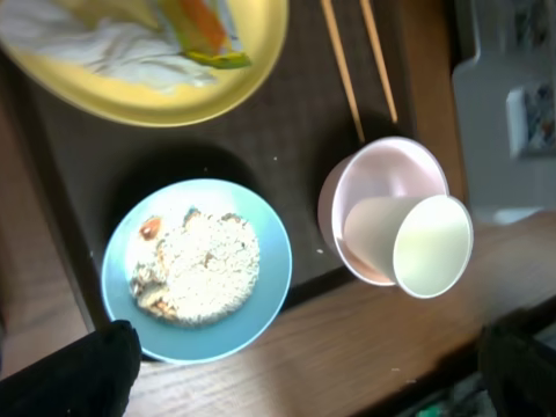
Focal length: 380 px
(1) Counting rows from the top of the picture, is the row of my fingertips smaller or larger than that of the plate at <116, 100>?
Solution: larger
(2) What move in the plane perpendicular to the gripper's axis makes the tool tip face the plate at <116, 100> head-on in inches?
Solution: left by 4.9 / up by 1.1
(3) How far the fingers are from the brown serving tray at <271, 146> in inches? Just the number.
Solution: 8.8
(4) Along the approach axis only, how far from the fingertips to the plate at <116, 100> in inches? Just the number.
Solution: 7.1
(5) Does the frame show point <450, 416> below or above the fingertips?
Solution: below
